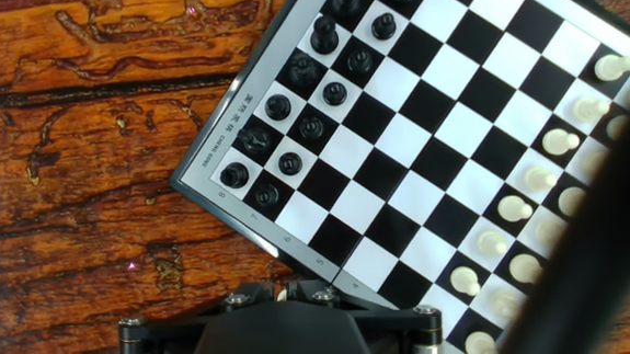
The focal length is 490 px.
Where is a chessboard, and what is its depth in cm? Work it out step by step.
Location: (402, 146)
Opposite edges: (268, 30), (573, 212)
Apparent span = √((573 - 268)² + (212 - 30)²) = 355 px
Actual span ≈ 19.4 cm
Depth = focal length · actual span / apparent span = 490 · 19.4 / 355 = 26.8 cm
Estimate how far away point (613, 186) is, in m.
0.267
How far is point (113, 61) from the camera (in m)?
0.304
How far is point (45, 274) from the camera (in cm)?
30.9
